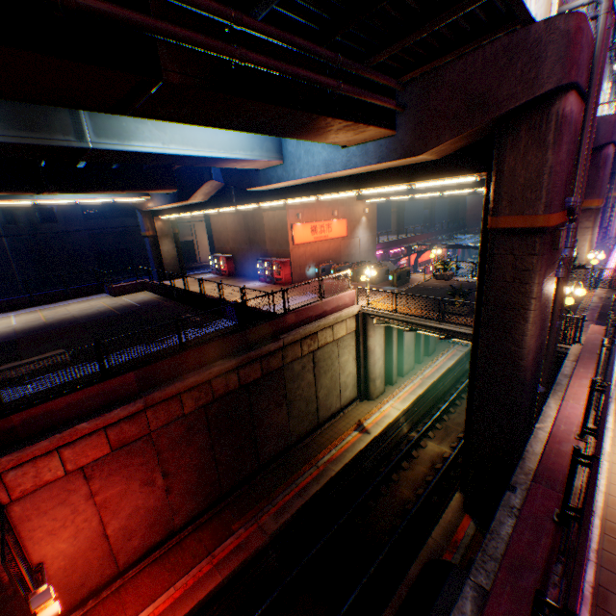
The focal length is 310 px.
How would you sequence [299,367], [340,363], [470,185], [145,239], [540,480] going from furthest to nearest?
[145,239]
[470,185]
[340,363]
[299,367]
[540,480]

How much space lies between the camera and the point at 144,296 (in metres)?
25.0

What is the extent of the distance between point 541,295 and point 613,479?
4.79m

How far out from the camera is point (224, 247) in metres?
31.5

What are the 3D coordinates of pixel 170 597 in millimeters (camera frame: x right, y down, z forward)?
(-4509, 9508, 10125)

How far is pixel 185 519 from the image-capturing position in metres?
12.2

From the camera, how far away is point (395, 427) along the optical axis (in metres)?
18.0

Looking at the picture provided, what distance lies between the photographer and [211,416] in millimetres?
12336

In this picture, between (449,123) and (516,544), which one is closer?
(516,544)

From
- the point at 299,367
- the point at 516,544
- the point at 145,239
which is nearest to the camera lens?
the point at 516,544

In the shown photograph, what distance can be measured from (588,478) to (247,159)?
42.8 ft

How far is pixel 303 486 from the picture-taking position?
13844 millimetres

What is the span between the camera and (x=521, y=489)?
5914 mm

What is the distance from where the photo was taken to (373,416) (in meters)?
18.1

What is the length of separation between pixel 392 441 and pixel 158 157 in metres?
17.6

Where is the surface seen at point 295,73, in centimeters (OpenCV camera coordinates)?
(-25, -482, 633)

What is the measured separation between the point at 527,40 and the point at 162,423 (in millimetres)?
14903

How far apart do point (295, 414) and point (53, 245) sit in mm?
36009

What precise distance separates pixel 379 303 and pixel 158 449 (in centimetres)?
1313

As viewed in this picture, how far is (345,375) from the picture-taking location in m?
18.4

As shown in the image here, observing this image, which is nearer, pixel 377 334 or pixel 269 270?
pixel 377 334

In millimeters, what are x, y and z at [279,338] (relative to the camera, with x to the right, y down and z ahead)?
(-1306, 1394, 14164)

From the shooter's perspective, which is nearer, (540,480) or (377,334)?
(540,480)
